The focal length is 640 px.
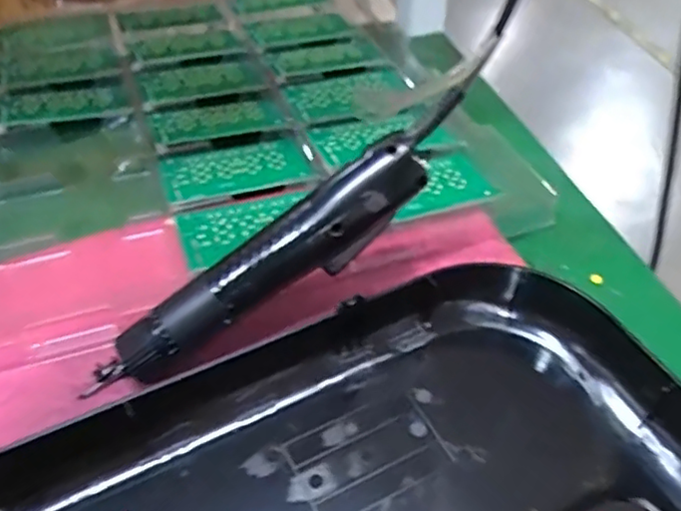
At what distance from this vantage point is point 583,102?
2489 millimetres

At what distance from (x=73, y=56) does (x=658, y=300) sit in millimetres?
542

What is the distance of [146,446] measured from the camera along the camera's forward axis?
31.7cm

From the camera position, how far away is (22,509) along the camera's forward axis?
0.984ft

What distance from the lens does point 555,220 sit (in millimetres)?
458

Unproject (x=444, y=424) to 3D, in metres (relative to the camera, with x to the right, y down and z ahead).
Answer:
(0.055, 0.090, 0.344)

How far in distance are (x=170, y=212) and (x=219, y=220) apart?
0.04 metres

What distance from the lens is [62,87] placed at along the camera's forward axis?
1.875 ft

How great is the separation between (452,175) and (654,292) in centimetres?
16.0

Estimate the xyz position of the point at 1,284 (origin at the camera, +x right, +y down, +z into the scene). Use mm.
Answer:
(-211, 18, 399)

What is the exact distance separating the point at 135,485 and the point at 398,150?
21.9cm

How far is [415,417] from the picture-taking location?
0.35 meters

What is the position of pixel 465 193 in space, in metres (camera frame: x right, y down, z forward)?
(0.090, -0.045, 0.464)

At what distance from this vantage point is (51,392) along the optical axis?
364 millimetres

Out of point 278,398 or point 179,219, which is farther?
point 179,219

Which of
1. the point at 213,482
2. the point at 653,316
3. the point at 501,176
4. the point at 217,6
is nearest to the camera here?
the point at 213,482

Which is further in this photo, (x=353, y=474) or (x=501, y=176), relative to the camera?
(x=501, y=176)

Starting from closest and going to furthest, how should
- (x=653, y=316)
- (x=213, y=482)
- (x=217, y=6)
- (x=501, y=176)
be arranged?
(x=213, y=482), (x=653, y=316), (x=501, y=176), (x=217, y=6)

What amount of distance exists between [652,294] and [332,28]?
40.3cm

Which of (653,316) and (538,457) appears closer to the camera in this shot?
(538,457)

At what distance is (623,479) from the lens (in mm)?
320

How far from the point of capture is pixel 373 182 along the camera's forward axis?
35.2 cm

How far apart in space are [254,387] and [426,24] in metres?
0.44
